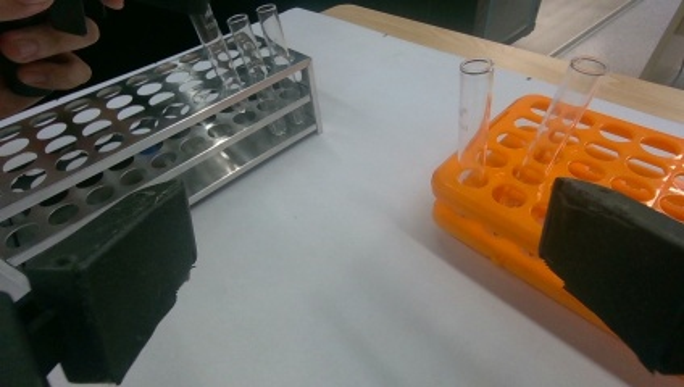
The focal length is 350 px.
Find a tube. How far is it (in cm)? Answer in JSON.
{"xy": [476, 68], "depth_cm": 16.2}
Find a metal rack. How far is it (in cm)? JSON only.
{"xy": [157, 128], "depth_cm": 22.9}
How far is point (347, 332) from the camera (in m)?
0.196
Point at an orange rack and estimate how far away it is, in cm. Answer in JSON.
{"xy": [618, 155], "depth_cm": 20.5}
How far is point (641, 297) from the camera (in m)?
0.062
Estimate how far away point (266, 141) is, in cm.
30.0
